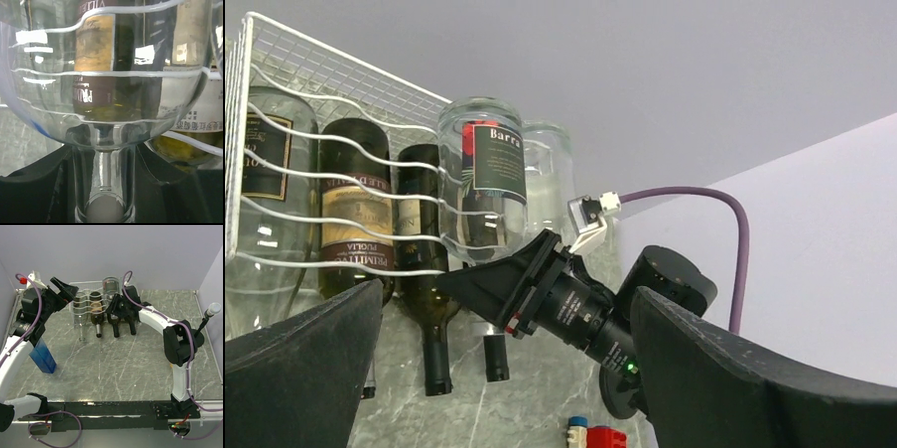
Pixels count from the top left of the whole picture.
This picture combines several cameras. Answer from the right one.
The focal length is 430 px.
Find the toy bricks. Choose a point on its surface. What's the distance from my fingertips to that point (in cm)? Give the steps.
Where the fingertips would meet: at (505, 291), depth ≈ 14.9 cm
Toy bricks: at (597, 442), depth ≈ 63.4 cm
Forward = object depth − fingertip depth = 63.4 − 14.9 = 48.5 cm
Right of the fingertips ≈ 11.8 cm
Down from the fingertips ≈ 28.2 cm
Distance = √(forward² + right² + down²) = √(48.5² + 11.8² + 28.2²) = 57.3 cm
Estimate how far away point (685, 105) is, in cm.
63.9
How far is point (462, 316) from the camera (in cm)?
58.2
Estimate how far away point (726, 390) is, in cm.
8.1
